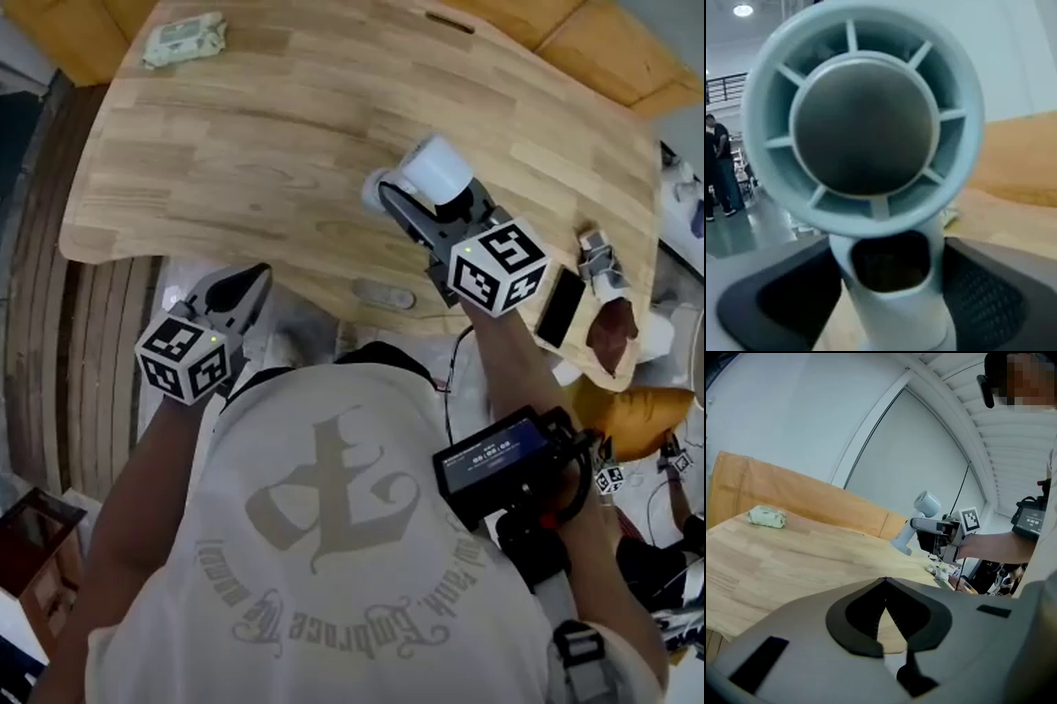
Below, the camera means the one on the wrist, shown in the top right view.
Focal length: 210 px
> Give the depth of pixel column 1025, row 60 relative to the camera. Give it in centimeters.
Around 52.0 cm
> Give me the depth of the fan @ column 864, row 118. Give it in centimeters.
Around 5.6 cm
> Less than 20 cm between the lens and pixel column 1026, row 13? Write 1 for yes and 0 for no.
0
> Depth-wise, which is further back, pixel column 745, row 51 or pixel column 1046, row 69?
Pixel column 745, row 51
> Q: distance between pixel column 1046, row 69 and the fan @ column 864, row 118, in centimeters?
Around 69.5 cm
> Seen from the camera, which is farther off, pixel column 927, row 67 or pixel column 740, row 51?
Pixel column 740, row 51
> What's the camera's distance to pixel column 835, row 257, in centimeters?
Around 8.8 cm
